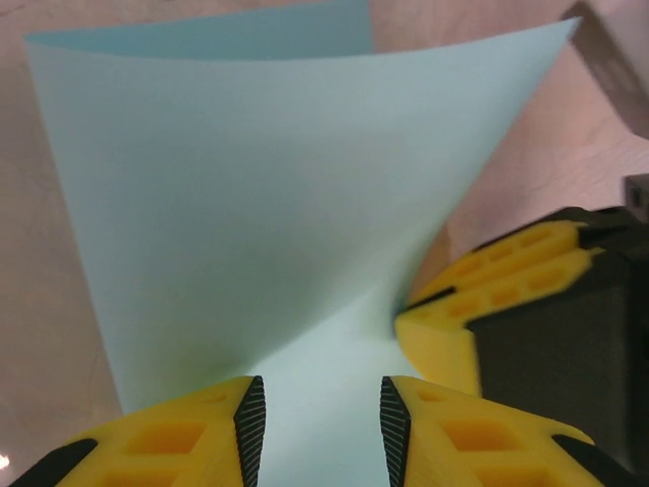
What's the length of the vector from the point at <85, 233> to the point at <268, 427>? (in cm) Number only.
7.6
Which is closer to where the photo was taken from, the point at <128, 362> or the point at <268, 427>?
point at <128, 362>
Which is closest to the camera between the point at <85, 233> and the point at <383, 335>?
point at <85, 233>
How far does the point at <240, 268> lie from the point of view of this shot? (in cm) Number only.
9.7
